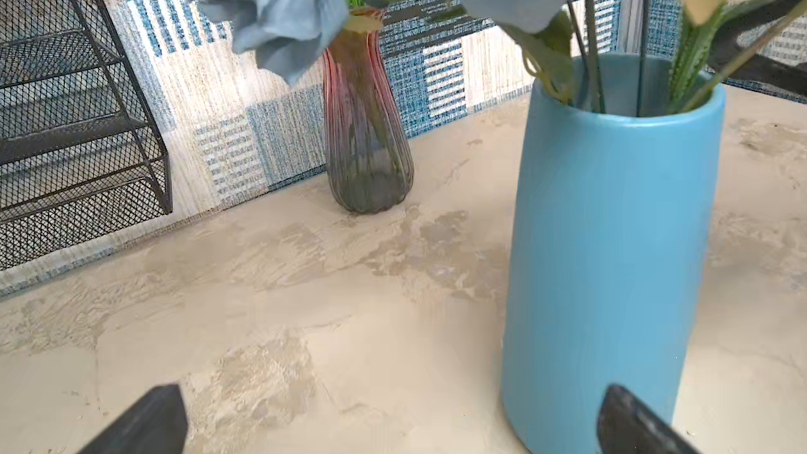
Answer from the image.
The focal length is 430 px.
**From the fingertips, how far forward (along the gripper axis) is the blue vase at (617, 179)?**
7.9 centimetres

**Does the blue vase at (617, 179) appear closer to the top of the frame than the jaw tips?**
yes

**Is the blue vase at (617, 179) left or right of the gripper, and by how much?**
8.5 centimetres to the right

